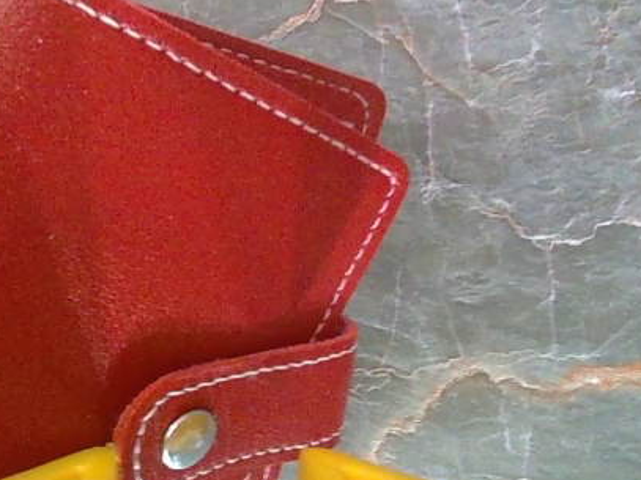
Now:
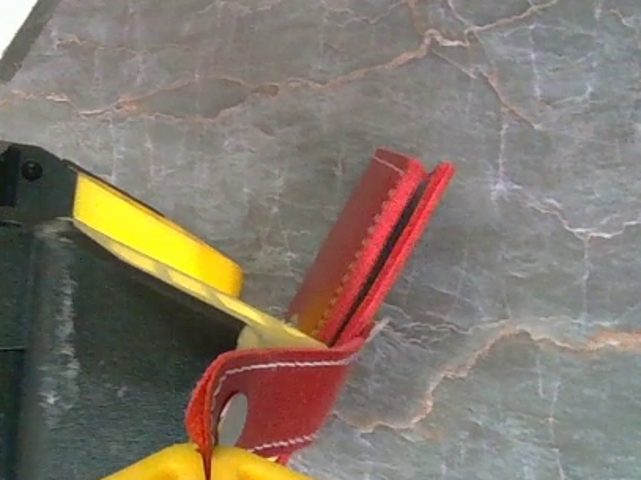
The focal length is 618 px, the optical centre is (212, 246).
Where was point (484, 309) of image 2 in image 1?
[428, 346]
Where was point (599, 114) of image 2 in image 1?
[550, 79]
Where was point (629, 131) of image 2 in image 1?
[591, 100]
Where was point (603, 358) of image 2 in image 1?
[583, 400]
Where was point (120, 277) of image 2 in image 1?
moved
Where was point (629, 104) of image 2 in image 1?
[588, 63]
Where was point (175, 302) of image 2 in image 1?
moved
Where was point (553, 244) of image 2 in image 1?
[507, 258]
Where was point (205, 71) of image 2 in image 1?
hidden
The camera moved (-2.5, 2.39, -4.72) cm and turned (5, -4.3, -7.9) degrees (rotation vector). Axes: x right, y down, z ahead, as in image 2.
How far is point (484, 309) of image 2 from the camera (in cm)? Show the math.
In image 1: (428, 346)
Lens distortion: small
Without the rotation = (428, 346) rotated by (-5, 4.3, 7.9) degrees = (466, 440)
Parallax in y = 440 - 309 = 131 px
Pixels from centre = 440 - 246 = 194 px
Depth = (focal length * move down - pixels from centre * move ahead) / parallax = (618 * 2.39 - 194 * (-4.72)) / 131 = (1477.02 - (-915.68)) / 131 = 2392.7 / 131 = 18.3 cm
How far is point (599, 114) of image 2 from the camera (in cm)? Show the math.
In image 1: (550, 79)
Lens distortion: small
Without the rotation = (550, 79) rotated by (-5, 4.3, 7.9) degrees = (624, 181)
Parallax in y = 181 - 114 = 67 px
Pixels from centre = 181 - 246 = -65 px
Depth = (focal length * move down - pixels from centre * move ahead) / parallax = (618 * 2.39 - (-65) * (-4.72)) / 67 = (1477.02 - 306.8) / 67 = 1170.22 / 67 = 17.5 cm
